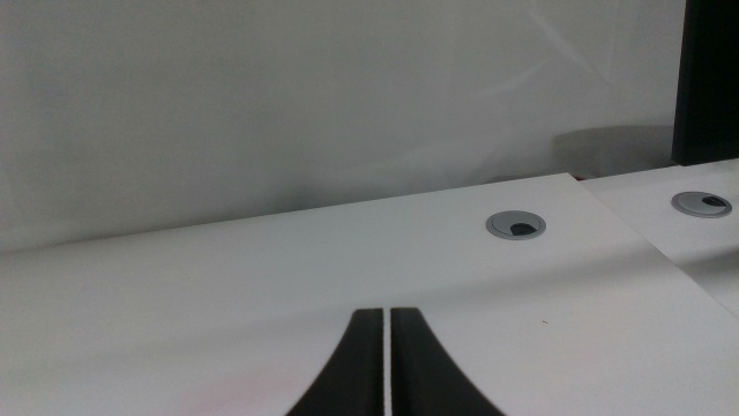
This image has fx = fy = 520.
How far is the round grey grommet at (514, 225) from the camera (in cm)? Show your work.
Actual span ~ 5.7 cm
Edges: (486, 225), (545, 225)
Span in the image = 545 - 486 = 59 px
Distance from the camera = focal length * actual span / span in the image = 520 * 5.7 / 59 = 50.2 cm
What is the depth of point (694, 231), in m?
0.517
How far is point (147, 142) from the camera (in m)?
0.540
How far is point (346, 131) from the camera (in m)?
0.584
